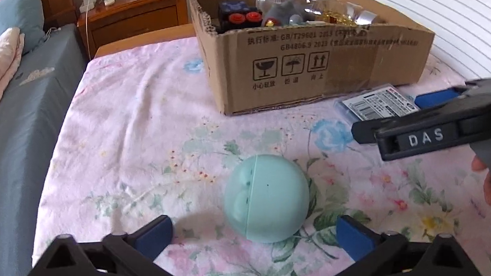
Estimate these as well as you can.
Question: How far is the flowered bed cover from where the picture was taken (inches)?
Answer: The depth is 7.9 inches.

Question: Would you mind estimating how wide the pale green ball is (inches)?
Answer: It's about 2.0 inches across.

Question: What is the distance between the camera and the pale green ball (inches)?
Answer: The pale green ball sits about 5.5 inches away.

